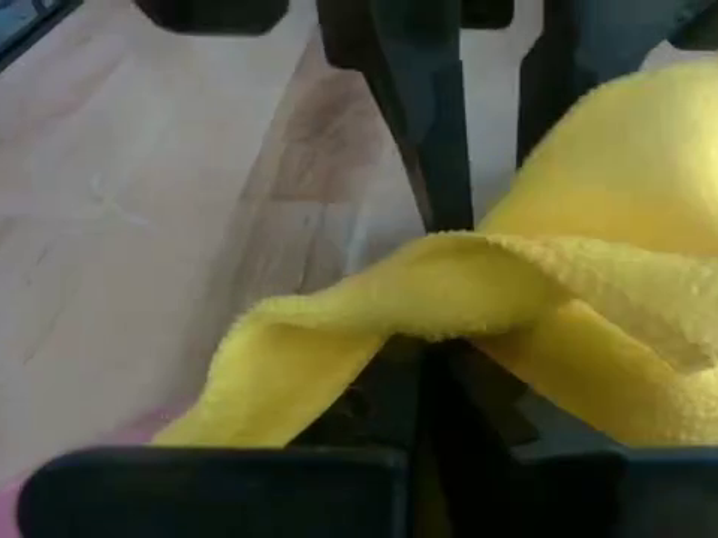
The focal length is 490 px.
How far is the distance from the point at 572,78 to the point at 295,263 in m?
0.075

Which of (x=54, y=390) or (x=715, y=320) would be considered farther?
(x=54, y=390)

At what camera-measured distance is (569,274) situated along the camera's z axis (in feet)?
0.245

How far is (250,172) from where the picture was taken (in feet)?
0.467

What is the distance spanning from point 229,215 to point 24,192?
0.066 m

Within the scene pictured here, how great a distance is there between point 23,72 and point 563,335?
212 mm

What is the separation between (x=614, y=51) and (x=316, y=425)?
0.315 feet

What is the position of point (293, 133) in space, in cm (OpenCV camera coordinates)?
(-2.0, -4.1, 15.1)

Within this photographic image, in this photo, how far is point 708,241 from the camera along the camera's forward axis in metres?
0.071

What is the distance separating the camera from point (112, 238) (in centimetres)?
13.2

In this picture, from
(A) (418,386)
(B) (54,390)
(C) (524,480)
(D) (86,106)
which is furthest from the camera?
(D) (86,106)

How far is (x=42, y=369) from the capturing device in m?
0.111

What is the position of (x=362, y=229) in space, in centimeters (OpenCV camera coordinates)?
(0.1, -1.0, 12.6)

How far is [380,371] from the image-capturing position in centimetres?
7.9

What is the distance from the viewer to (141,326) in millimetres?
115

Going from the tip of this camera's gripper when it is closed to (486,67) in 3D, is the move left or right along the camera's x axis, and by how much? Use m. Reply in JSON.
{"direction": "right", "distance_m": 0.028}

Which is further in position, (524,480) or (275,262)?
(275,262)

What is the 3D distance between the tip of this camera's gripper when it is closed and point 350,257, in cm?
3.1

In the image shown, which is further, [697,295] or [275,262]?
[275,262]

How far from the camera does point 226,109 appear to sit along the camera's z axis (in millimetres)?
162

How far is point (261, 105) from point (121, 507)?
0.473ft

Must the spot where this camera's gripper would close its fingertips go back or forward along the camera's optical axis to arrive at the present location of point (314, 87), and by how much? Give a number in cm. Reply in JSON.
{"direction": "forward", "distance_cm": 5.6}

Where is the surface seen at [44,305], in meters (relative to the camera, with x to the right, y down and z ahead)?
(-0.075, 0.009, 0.121)

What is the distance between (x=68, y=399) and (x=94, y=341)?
0.014 metres

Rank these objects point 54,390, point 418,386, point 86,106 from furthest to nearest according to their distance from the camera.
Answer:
point 86,106 > point 54,390 > point 418,386

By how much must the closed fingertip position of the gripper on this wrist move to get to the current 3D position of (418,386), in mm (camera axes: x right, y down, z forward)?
(-8, 0, -33)

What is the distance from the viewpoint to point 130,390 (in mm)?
105
